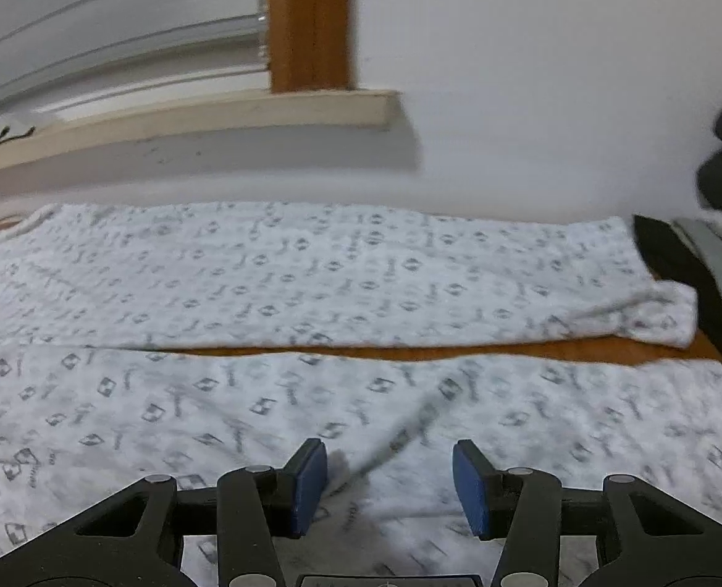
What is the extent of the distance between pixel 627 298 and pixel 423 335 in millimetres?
120

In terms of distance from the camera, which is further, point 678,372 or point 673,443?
point 678,372

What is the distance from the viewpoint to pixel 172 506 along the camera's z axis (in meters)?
0.08

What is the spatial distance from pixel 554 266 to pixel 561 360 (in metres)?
0.11

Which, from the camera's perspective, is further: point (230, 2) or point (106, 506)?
point (230, 2)

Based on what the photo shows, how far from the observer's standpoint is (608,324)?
228 mm

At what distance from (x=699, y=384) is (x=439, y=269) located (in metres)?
0.17

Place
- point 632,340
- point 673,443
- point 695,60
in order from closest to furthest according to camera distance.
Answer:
point 673,443 → point 632,340 → point 695,60

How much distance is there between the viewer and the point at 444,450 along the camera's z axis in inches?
6.34

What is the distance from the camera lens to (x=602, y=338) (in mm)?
227

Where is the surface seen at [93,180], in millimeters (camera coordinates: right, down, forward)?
(-311, -137, 466)

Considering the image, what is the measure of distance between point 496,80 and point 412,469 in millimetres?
326

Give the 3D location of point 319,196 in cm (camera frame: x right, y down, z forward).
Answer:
(-3.9, -9.0, 42.6)

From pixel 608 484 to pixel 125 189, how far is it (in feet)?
1.70

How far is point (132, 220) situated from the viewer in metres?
0.41

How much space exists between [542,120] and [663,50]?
138 mm

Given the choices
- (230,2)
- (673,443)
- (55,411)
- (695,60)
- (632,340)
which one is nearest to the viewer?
(673,443)

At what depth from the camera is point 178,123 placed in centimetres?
38.0

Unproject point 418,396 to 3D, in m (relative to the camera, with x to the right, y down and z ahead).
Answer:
(0.024, 0.043, 0.190)

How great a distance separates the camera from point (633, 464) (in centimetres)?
14.6

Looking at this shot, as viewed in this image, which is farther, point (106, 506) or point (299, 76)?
point (299, 76)

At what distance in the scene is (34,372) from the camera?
203 millimetres

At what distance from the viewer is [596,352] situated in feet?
0.72
